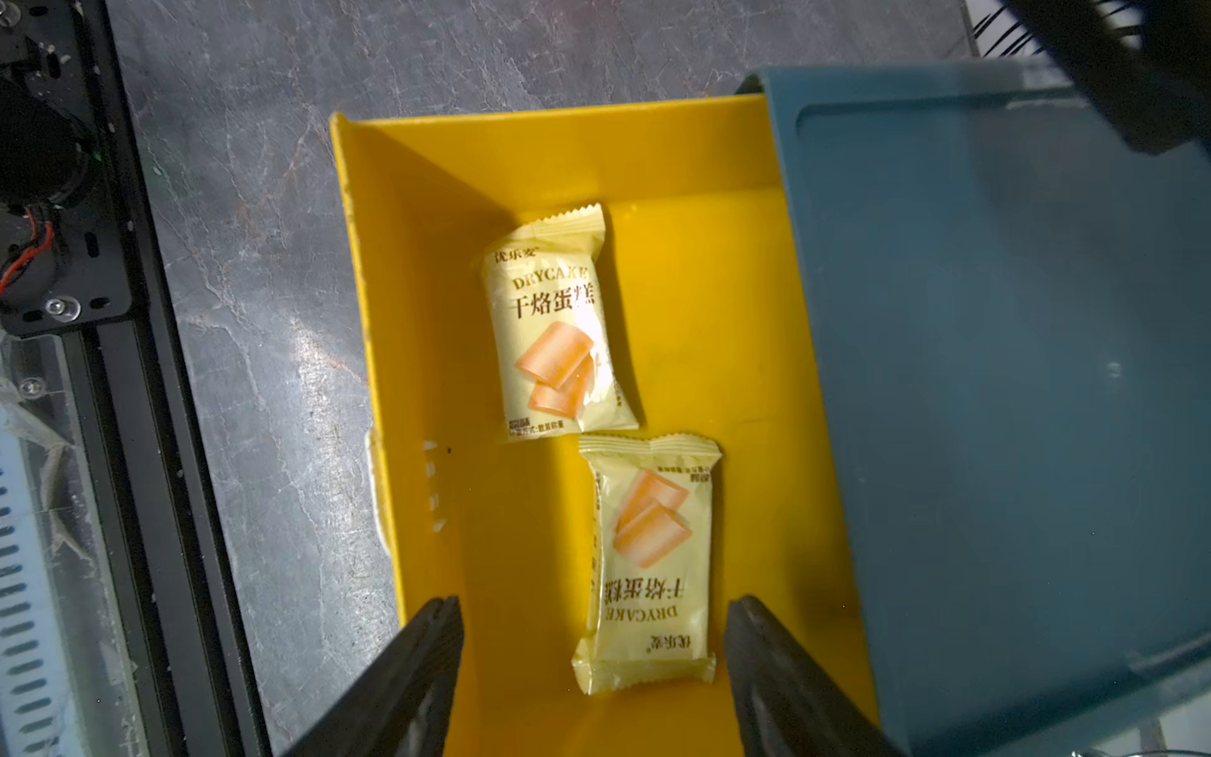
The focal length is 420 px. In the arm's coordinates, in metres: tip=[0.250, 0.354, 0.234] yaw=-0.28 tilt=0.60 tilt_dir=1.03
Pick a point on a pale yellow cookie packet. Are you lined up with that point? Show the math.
Pale yellow cookie packet: at (645, 634)
Going straight down, the gripper lands at: (564, 538)
Gap right in the picture ~ 0.030 m
Gap up in the picture ~ -0.031 m
Picture right, in the arm's axes = (cos(yaw), sin(yaw)) = (cos(-0.28), sin(-0.28)) = (0.961, -0.276)
Picture up, in the arm's axes = (-sin(yaw), cos(yaw)) = (0.276, 0.961)
Move = gap right * picture right + gap up * picture up = 0.030 * (0.961, -0.276) + (-0.031) * (0.276, 0.961) = (0.020, -0.038) m
Goal = tip + move = (0.250, 0.354) + (0.020, -0.038) = (0.270, 0.316) m
Length of the move = sqrt(0.020**2 + (-0.038)**2) = 0.043 m
Lined up (within 0.02 m)? 0.043 >= 0.02, so no
